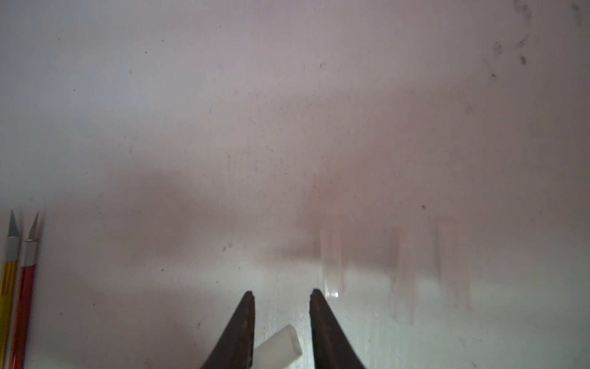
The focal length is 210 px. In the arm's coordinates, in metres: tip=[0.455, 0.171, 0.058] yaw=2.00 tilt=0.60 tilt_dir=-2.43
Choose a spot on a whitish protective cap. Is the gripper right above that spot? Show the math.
Whitish protective cap: at (277, 348)
Going straight down, the gripper lands at: (299, 272)
Offset right in the image ≈ -0.015 m
Offset up in the image ≈ -0.047 m
Image right, in the arm's axes = (cos(yaw), sin(yaw)) = (cos(2.00), sin(2.00)) = (-0.416, 0.909)
Image up, in the arm's axes = (-sin(yaw), cos(yaw)) = (-0.909, -0.416)
Move = offset right × image right + offset up × image up = -0.015 × (-0.416, 0.909) + (-0.047) × (-0.909, -0.416) = (0.049, 0.006) m
New position = tip + move = (0.455, 0.171) + (0.049, 0.006) = (0.504, 0.177) m
Length of the move = √(0.049² + 0.006²) = 0.049 m
Lined up (within 0.02 m)? 0.049 ≥ 0.02, so no
